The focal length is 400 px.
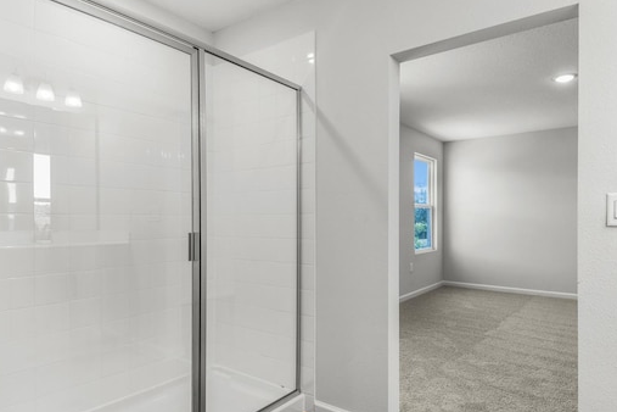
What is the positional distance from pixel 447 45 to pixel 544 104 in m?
3.23

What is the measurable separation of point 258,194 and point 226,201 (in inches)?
8.9

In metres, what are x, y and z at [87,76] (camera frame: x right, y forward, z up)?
(-1.06, 2.05, 0.62)

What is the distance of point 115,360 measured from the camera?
7.18ft

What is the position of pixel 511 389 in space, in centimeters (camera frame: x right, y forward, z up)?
(138, 255, -124)

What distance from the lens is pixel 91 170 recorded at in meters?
2.08

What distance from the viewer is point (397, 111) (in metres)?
2.14

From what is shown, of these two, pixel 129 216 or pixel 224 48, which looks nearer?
pixel 129 216

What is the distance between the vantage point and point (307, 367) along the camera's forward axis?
2354 mm

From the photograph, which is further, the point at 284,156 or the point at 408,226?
the point at 408,226

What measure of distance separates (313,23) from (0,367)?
2272 mm

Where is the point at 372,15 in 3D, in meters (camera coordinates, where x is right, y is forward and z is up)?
(0.35, 2.16, 1.01)

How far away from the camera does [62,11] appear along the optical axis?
5.41 ft

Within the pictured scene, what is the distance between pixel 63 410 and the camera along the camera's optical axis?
1961 mm

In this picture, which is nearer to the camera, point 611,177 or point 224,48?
point 611,177

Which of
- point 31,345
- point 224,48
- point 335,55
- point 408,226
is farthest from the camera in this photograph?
point 408,226

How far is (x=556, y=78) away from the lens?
366 cm

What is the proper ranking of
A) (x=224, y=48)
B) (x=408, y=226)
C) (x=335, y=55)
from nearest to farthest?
(x=335, y=55), (x=224, y=48), (x=408, y=226)

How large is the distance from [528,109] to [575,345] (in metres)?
2.74

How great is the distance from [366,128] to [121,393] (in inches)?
75.1

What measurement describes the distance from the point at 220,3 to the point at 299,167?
116 cm

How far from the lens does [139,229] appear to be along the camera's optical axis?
6.99 ft

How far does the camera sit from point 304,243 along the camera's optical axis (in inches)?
94.8
